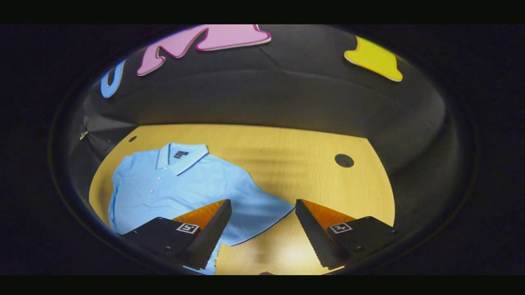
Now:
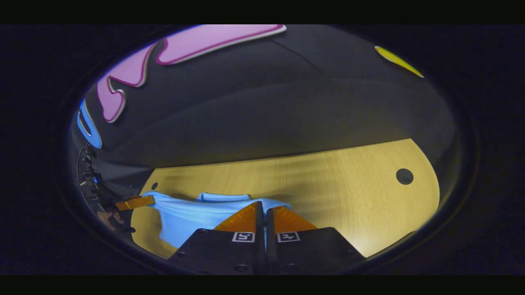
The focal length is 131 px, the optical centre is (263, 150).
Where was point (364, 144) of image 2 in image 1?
[317, 131]
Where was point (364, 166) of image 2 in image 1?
[308, 145]
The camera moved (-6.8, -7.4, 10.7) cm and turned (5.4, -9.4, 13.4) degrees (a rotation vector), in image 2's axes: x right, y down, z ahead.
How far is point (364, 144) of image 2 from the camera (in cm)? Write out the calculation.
Same point in image 1: (317, 131)
Lens distortion: too large to triangulate
Depth by eye ≈ 33.0 cm
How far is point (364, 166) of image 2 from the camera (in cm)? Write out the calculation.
Same point in image 1: (308, 145)
Lens distortion: too large to triangulate
Depth by eye ≈ 28.2 cm
